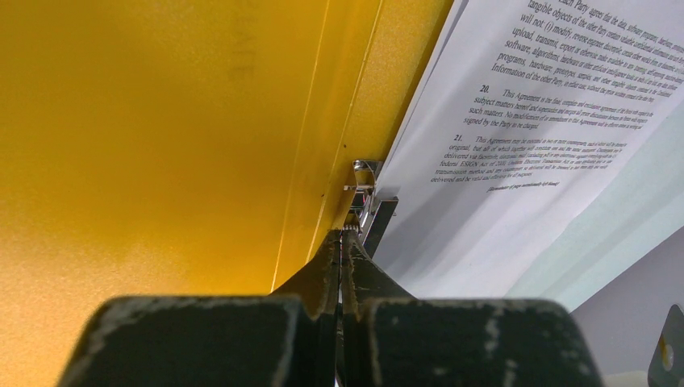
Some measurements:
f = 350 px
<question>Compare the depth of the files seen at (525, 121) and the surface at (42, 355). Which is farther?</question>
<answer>files seen at (525, 121)</answer>
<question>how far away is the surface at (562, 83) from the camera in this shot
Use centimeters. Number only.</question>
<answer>14</answer>
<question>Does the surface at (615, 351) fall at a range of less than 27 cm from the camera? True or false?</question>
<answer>False.</answer>
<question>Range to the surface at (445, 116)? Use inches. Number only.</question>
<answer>5</answer>
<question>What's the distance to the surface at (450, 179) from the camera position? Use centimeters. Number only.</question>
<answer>15</answer>
